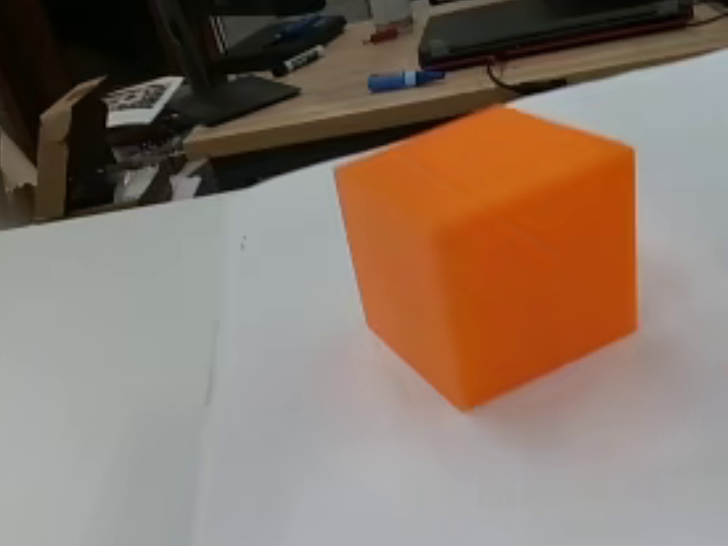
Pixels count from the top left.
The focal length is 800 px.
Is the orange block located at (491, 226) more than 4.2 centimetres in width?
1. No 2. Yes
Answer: 2
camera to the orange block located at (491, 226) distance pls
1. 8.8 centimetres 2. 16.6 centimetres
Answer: 2
